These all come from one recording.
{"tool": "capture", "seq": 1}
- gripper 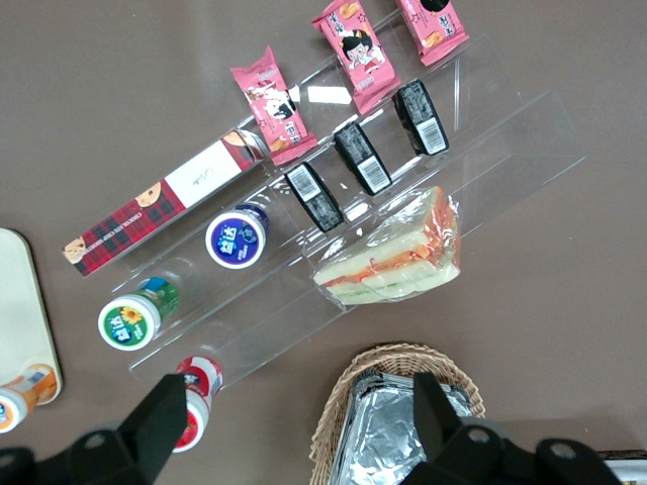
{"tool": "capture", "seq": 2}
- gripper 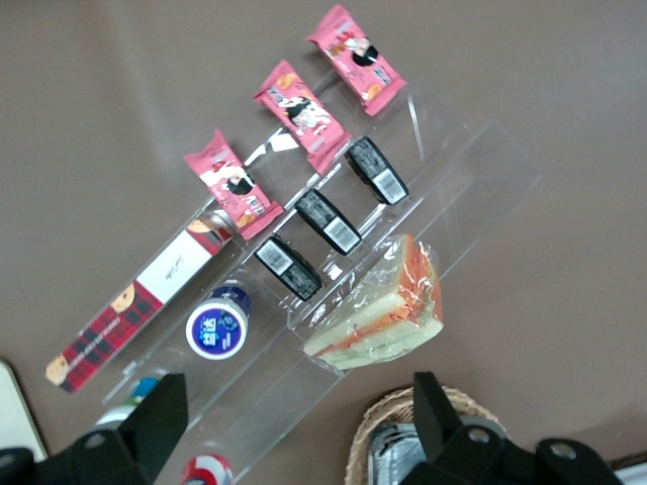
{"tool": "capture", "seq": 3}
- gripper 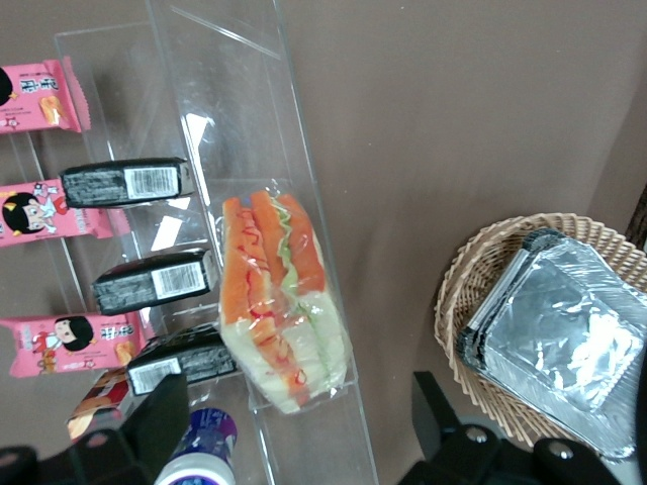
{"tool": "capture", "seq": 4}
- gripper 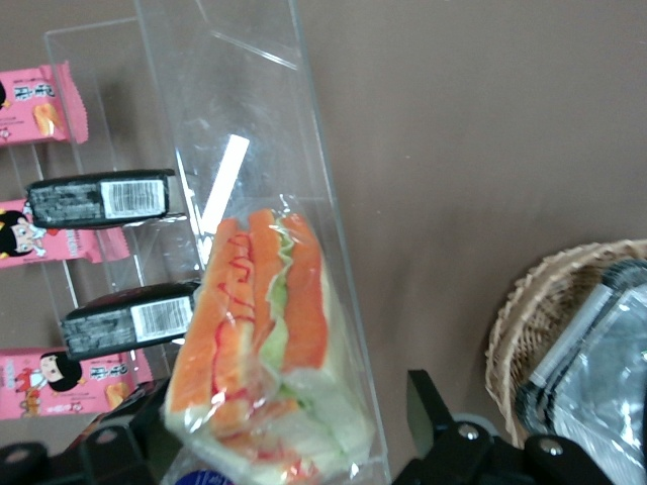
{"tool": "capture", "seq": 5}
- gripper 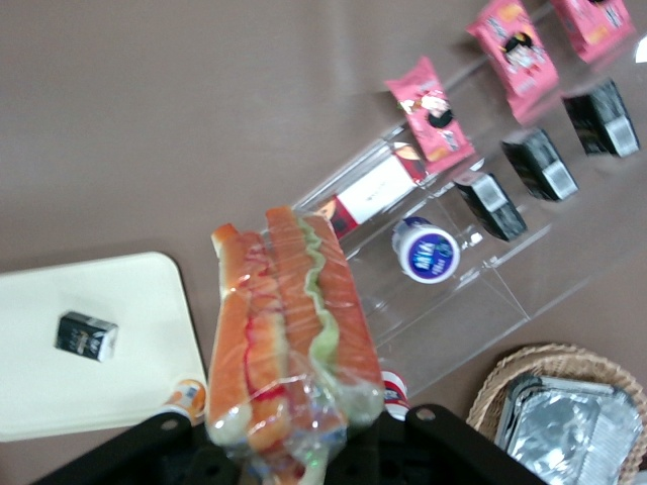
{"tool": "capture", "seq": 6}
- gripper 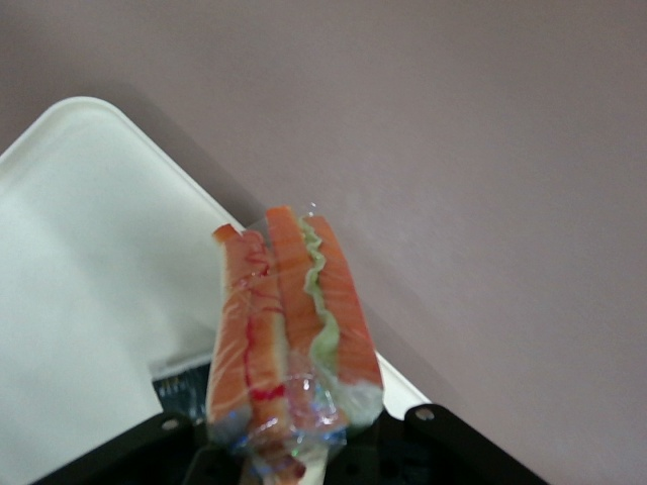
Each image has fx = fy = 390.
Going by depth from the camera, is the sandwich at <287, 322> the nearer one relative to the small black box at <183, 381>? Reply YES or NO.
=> YES.
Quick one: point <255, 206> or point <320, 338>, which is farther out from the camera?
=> Point <255, 206>.
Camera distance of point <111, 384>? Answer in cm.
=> 28.3 cm.
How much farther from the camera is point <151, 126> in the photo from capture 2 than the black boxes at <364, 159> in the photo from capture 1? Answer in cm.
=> 11.8 cm.
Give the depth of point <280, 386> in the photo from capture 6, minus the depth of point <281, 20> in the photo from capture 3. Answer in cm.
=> -29.2 cm.
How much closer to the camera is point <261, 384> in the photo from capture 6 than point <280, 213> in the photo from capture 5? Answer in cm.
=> 6.3 cm.
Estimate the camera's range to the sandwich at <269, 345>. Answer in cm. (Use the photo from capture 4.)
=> 11.2 cm.
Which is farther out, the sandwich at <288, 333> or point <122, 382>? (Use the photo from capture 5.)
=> Point <122, 382>.
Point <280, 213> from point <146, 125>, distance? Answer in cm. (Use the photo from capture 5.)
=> 45.7 cm.
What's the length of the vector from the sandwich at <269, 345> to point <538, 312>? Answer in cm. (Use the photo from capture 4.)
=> 33.3 cm.
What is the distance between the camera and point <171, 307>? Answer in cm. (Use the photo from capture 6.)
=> 28.5 cm.
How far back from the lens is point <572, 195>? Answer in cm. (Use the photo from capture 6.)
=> 31.1 cm.
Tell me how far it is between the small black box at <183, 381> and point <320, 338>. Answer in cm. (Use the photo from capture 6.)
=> 19.5 cm.
